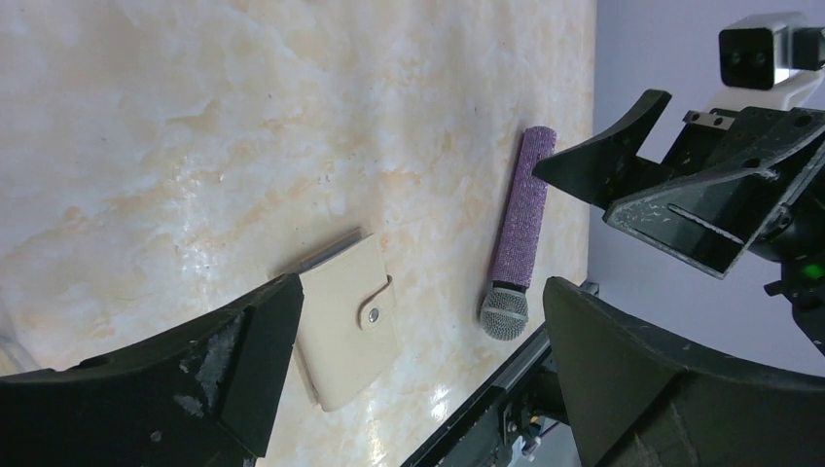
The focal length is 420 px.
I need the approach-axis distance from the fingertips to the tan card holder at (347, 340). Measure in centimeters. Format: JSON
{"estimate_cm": 4.6}

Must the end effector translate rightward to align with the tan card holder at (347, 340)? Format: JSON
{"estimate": false}

